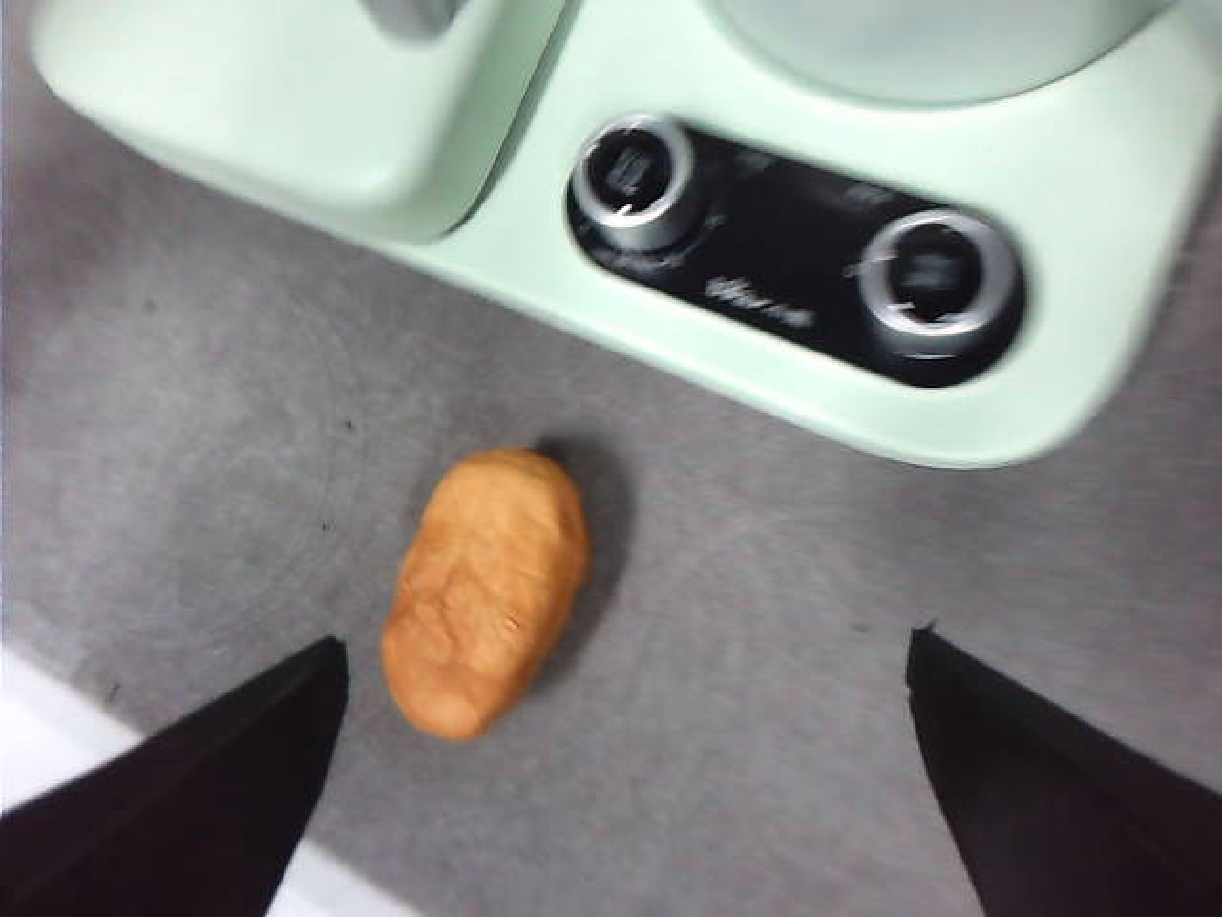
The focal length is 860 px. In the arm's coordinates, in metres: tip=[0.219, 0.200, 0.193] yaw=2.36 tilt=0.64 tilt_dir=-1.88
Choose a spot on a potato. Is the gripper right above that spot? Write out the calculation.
Potato: at (487, 591)
Spot straight below the gripper: (791, 640)
Offset right in the picture ≈ -0.086 m
Offset up in the picture ≈ 0.014 m
Picture right, in the arm's axes = (cos(yaw), sin(yaw)) = (cos(2.36), sin(2.36)) = (-0.710, 0.704)
Picture up, in the arm's axes = (-sin(yaw), cos(yaw)) = (-0.704, -0.710)
Move = offset right × picture right + offset up × picture up = -0.086 × (-0.710, 0.704) + 0.014 × (-0.704, -0.710) = (0.051, -0.070) m
Goal = tip + move = (0.219, 0.200) + (0.051, -0.070) = (0.270, 0.130) m
Distance to move = √(0.051² + (-0.070)²) = 0.087 m
Lined up (within 0.02 m)? 0.087 ≥ 0.02, so no
